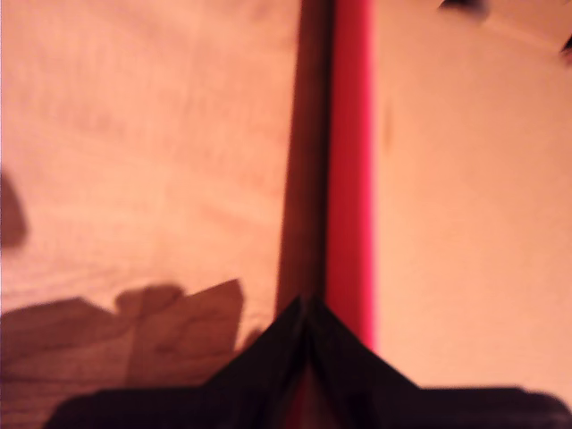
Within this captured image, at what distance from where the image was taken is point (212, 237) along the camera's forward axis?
0.17 metres

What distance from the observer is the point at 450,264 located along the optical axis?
0.23 m

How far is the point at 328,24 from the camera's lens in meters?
0.27

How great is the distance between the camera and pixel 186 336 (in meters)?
0.15

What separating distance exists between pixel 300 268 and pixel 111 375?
0.10 meters

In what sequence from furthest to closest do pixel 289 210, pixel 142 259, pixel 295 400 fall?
pixel 289 210, pixel 142 259, pixel 295 400

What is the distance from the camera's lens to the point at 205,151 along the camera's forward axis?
0.18 m

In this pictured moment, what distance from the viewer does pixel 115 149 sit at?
0.15 m

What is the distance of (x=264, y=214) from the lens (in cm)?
19.3

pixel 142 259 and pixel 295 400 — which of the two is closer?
pixel 295 400

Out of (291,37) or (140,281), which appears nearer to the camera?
(140,281)

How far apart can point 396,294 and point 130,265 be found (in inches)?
5.02

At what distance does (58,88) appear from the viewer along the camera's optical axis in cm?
13.7

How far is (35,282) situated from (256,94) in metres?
0.13

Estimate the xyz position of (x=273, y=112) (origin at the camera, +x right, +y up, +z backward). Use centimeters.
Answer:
(-1.2, 5.8, -21.3)

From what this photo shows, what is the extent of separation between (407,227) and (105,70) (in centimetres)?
16.1

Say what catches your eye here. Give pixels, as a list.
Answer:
- lid [351,160]

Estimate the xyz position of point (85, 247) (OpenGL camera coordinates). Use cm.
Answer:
(-6.9, -0.8, -13.3)
